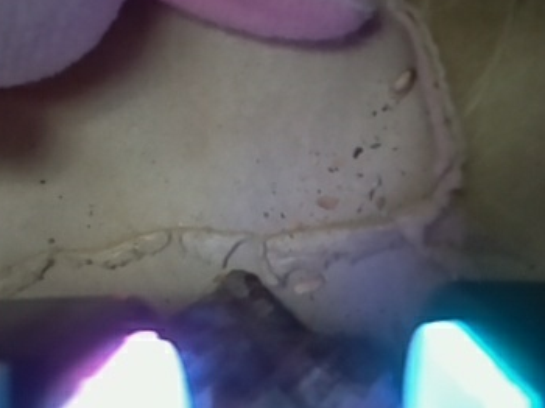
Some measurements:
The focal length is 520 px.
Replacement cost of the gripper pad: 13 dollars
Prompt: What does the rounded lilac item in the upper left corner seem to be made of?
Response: Soft, fuzzy fabric

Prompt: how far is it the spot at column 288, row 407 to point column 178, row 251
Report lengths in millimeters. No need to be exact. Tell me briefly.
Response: Roughly 28 mm.

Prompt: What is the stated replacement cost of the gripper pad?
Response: The stated replacement cost of the gripper pad is 13 dollars.

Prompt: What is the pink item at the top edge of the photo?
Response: It is a soft, rounded pink item with a fuzzy surface, only partly in view.

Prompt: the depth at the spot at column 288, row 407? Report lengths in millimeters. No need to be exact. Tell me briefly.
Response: Maybe 77 mm.

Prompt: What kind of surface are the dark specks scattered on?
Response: A pale, off-white surface

